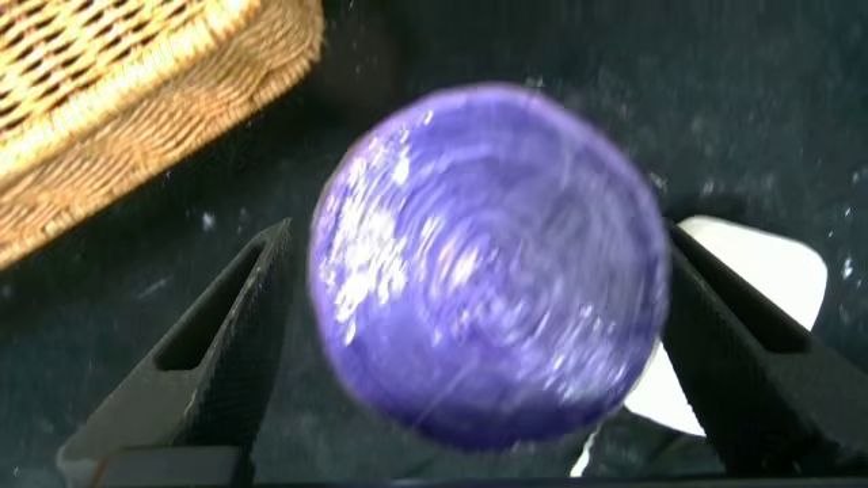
<question>The glossy purple ball less wide than 0.037 m? Reply YES or NO.</question>
<answer>NO</answer>
<question>Range to the glossy purple ball in m? Leave out the unit.</question>
<answer>0.070</answer>
